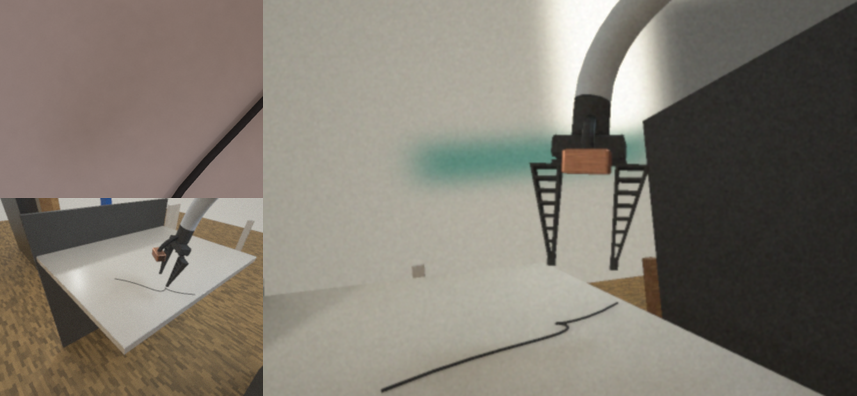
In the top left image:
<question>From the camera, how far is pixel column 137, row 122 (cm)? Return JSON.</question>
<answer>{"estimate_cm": 17.3}</answer>
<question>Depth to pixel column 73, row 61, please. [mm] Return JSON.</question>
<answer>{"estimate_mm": 168}</answer>
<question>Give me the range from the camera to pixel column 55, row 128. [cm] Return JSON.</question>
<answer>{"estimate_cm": 16.6}</answer>
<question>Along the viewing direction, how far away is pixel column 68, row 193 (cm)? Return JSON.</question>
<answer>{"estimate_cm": 16.6}</answer>
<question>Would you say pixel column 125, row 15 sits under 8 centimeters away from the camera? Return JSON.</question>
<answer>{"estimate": false}</answer>
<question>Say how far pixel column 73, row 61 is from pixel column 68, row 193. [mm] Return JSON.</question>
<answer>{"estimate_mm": 53}</answer>
